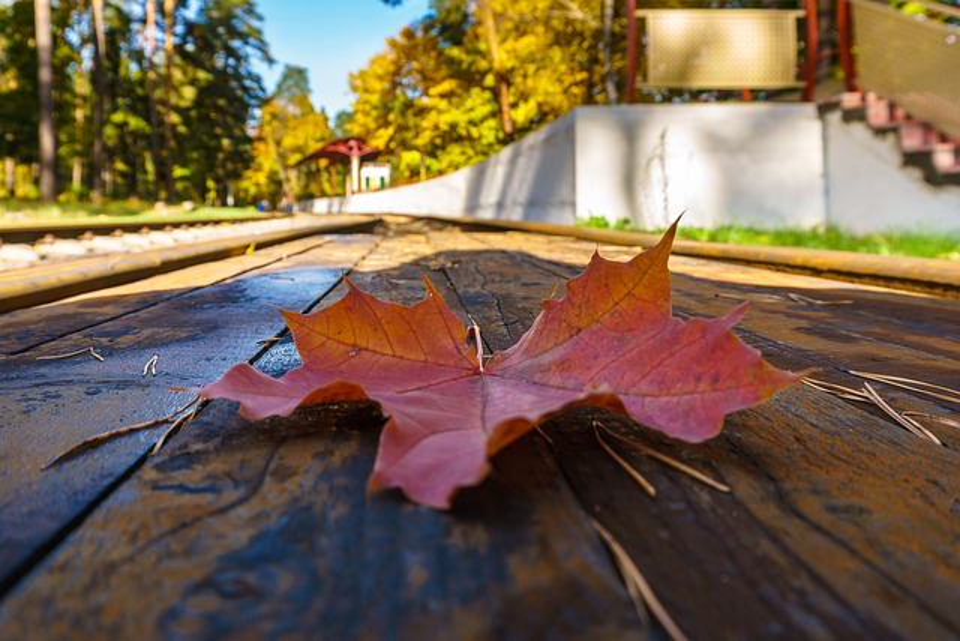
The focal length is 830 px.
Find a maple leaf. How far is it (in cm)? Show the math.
Position in the image: (519, 382)
Edge pixels: (204, 395), (798, 377)
Span in pixels = sqrt((798 - 204)**2 + (395 - 377)**2) = 594 px
Real span ~ 14.8 cm
Depth = focal length * real span / span in pixels = 830 * 14.8 / 594 = 20.7 cm
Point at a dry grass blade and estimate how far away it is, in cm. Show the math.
Position in the image: (116, 436)
Edge pixels: (41, 467), (198, 400)
Span in pixels = sqrt((198 - 41)**2 + (467 - 400)**2) = 171 px
Real span ~ 4.3 cm
Depth = focal length * real span / span in pixels = 830 * 4.3 / 171 = 20.9 cm
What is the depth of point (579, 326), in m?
0.214
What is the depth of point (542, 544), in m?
0.188
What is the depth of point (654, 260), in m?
0.208
